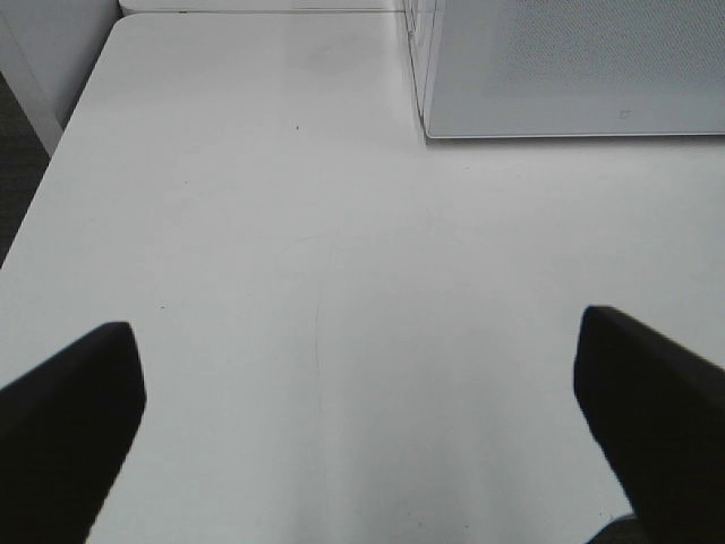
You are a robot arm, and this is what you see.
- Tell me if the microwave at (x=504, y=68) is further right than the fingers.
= yes
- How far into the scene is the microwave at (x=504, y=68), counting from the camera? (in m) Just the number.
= 0.469
